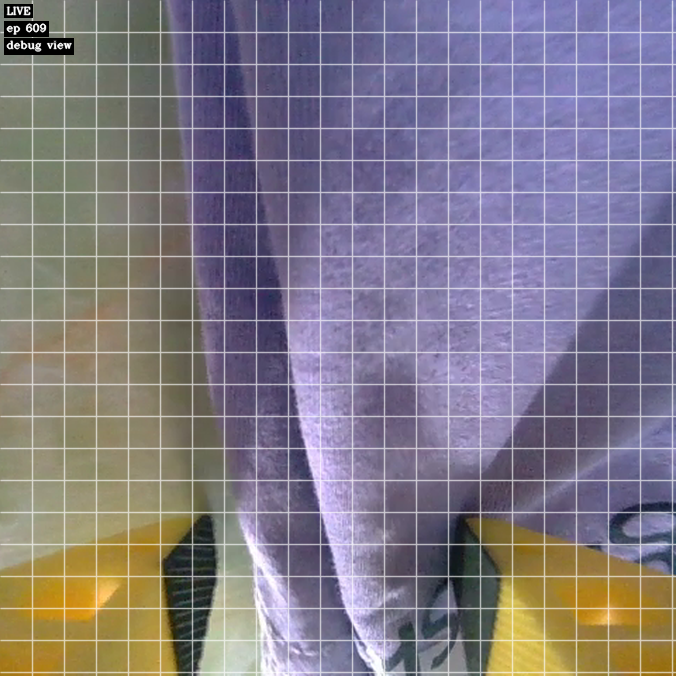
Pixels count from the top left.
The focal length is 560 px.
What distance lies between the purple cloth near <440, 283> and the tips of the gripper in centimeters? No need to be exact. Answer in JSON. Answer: {"result_cm": 4}
